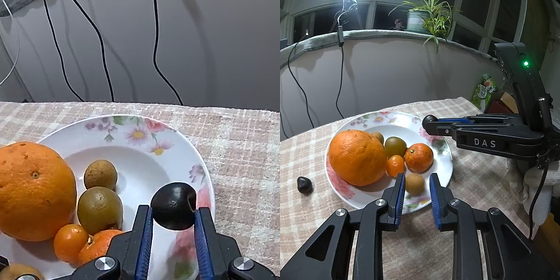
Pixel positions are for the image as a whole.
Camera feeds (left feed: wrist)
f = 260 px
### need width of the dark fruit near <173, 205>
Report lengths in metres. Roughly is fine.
0.02 metres

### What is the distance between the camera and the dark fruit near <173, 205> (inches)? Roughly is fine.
5 inches

